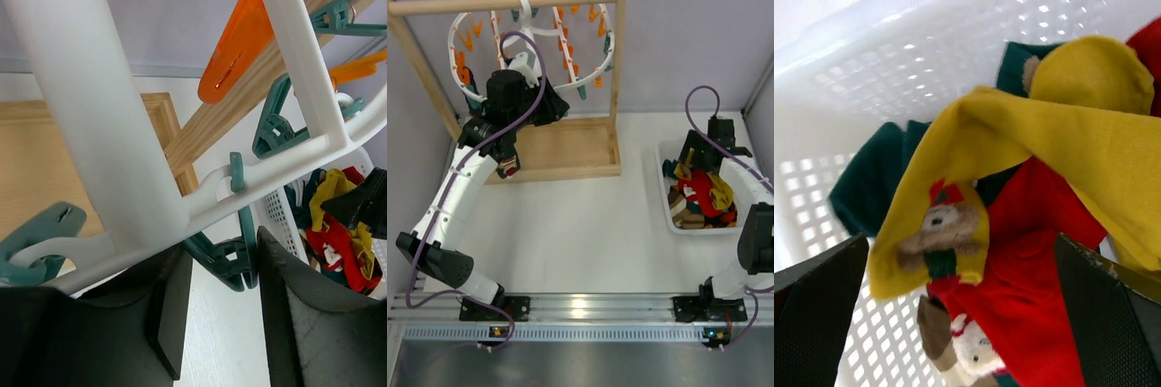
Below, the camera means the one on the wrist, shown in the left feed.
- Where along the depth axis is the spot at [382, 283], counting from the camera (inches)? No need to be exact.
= 25
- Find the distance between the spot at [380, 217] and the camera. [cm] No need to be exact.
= 43
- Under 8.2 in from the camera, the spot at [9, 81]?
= no
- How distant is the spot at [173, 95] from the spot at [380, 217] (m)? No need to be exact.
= 0.42
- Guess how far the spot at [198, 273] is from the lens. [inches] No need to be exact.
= 21
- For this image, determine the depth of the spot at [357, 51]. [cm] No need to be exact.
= 75
